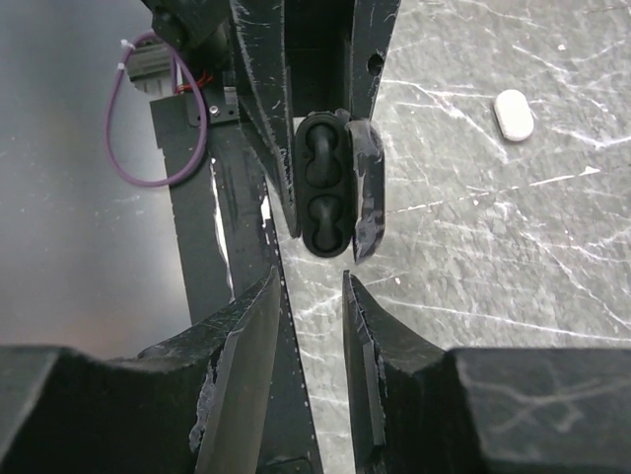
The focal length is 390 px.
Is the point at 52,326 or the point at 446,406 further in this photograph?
the point at 52,326

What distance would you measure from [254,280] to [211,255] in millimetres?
61

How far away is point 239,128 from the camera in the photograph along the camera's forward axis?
0.50 meters

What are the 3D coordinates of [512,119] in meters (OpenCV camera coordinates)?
(0.243, -0.147, 0.494)

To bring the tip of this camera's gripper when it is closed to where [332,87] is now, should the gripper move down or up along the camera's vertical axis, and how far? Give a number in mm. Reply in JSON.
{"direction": "up", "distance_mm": 91}

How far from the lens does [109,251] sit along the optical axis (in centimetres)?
46.7

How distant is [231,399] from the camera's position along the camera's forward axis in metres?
0.09

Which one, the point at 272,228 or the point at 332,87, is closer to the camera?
the point at 332,87

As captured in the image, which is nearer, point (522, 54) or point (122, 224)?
point (122, 224)

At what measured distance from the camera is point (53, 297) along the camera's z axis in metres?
0.46

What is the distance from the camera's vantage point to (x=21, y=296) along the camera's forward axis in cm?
45.8

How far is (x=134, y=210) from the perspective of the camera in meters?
0.47

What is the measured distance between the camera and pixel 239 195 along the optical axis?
1.586ft

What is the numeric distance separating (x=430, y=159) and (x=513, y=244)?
0.15m

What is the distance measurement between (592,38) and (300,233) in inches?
22.95

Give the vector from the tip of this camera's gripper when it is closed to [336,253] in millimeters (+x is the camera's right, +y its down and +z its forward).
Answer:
(12, -10, 36)

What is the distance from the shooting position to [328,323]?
465 millimetres

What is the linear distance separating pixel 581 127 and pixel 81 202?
65.3cm

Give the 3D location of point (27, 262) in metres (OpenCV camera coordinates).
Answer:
(-0.358, 0.033, 0.464)

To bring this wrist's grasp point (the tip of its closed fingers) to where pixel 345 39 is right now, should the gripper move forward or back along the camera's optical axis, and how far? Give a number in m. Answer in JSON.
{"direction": "forward", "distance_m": 0.023}

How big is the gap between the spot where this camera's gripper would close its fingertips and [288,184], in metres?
0.05

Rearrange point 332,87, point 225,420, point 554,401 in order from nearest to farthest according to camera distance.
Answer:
1. point 554,401
2. point 225,420
3. point 332,87

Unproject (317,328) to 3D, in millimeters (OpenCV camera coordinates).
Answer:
(-6, 111, 463)

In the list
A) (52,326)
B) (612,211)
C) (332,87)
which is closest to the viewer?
(332,87)

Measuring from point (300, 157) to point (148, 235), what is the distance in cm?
35.9

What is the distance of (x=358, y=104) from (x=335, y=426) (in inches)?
15.31

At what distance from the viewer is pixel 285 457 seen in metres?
0.44
